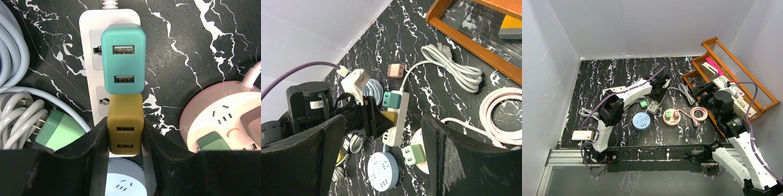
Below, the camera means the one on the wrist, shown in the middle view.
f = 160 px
the green plug seen at column 414, row 155 side-to-side offset: right 0.057 m
end effector tip to the yellow plug seen at column 392, row 118 distance: 0.275 m
tool tip to the strip seen at column 401, row 116 along axis: 0.170 m
L/R of the strip seen at column 401, row 116 w.r.t. gripper: right
the green plug seen at column 414, row 155 distance along gripper axis: 0.043 m
measured fingertip distance to the loose pink plug seen at column 395, row 70: 0.352 m
